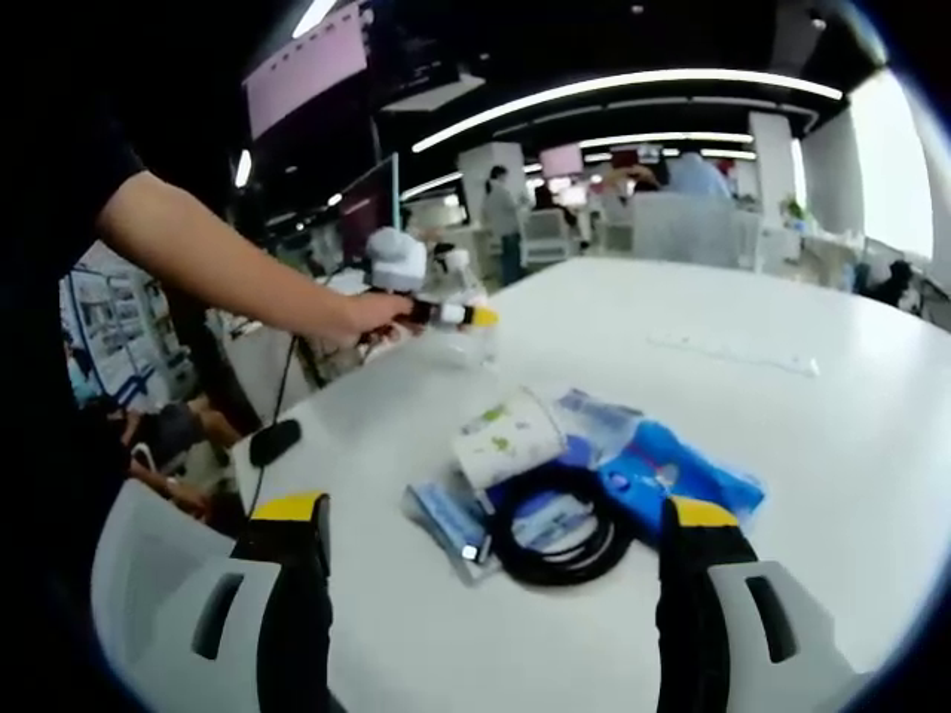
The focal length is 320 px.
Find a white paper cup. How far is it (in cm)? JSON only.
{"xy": [516, 437], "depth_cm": 23.7}
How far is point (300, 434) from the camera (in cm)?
39.7
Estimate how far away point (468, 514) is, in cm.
24.2
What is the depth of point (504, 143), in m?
4.546
